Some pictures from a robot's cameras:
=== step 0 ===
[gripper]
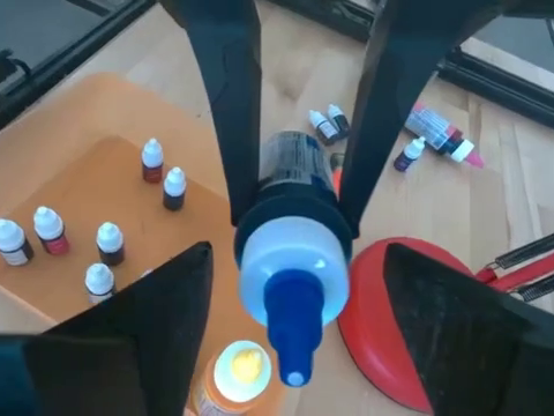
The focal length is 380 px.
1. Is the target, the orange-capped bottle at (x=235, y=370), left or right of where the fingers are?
Left for the orange-capped bottle at (x=235, y=370).
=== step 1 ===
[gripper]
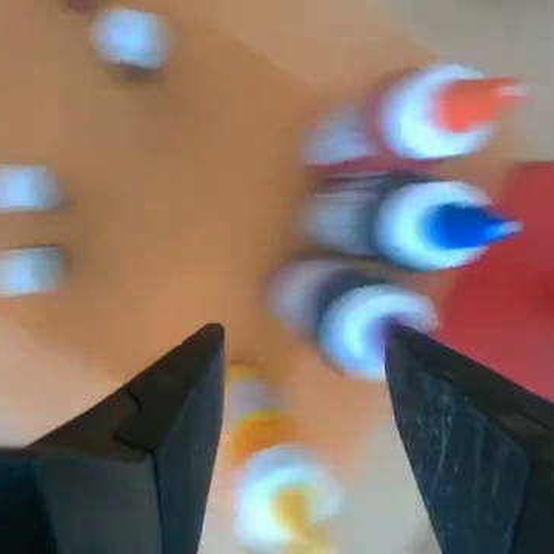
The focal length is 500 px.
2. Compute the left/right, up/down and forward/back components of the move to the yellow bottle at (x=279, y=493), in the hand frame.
0.3 cm left, 6.0 cm down and 2.3 cm forward, gripper frame.
